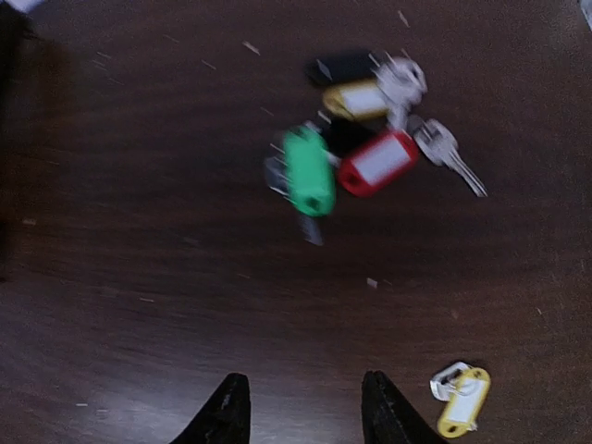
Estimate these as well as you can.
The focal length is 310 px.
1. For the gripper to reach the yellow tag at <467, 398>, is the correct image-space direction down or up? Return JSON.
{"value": "down"}
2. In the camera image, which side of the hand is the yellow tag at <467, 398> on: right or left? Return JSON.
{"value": "right"}
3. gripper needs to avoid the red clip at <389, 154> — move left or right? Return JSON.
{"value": "left"}
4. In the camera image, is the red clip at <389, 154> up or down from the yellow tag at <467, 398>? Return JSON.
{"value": "up"}
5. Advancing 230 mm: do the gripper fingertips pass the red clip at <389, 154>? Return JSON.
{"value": true}
